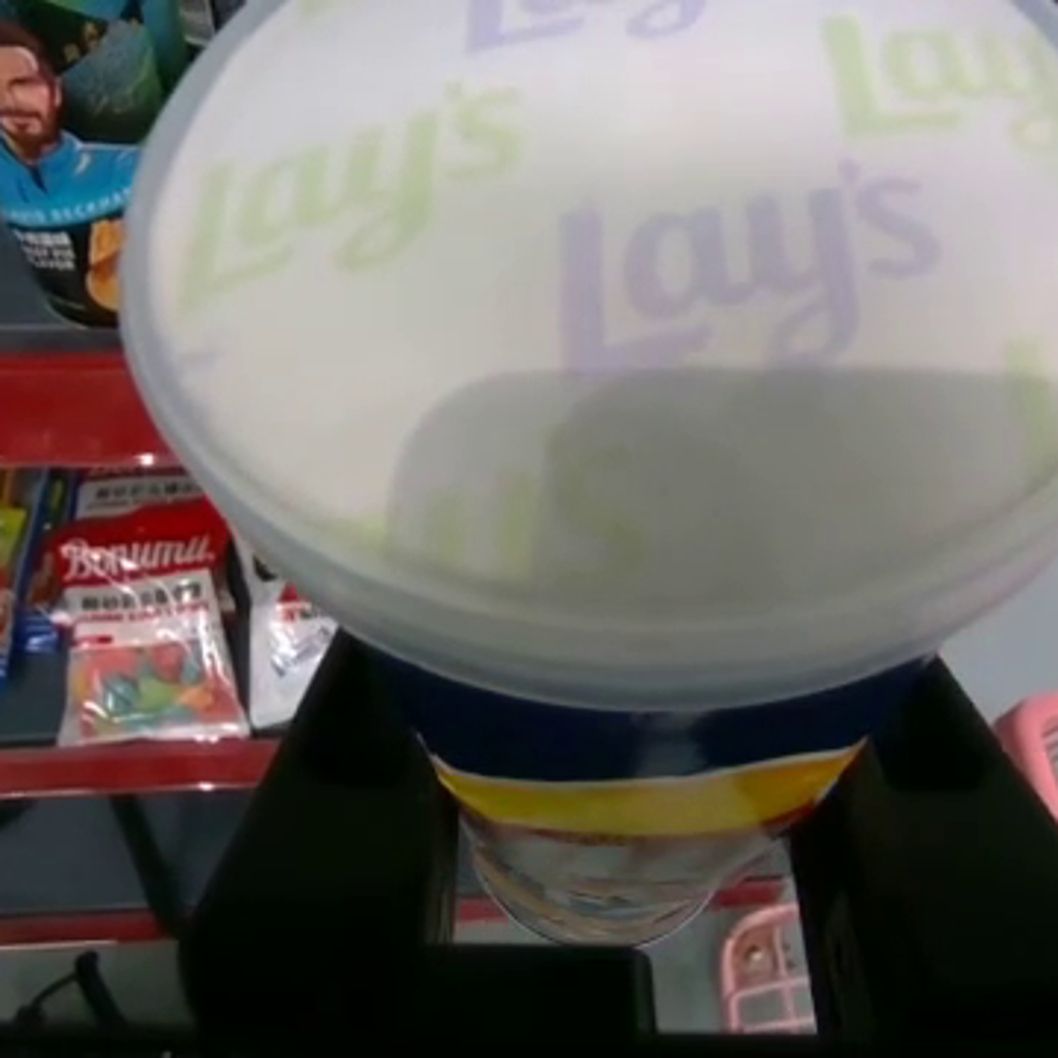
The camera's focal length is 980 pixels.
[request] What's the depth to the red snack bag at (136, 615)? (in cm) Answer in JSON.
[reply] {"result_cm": 68.9}
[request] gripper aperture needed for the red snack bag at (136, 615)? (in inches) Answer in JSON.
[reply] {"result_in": 4.3}
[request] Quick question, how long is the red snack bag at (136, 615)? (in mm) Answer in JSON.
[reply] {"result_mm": 163}
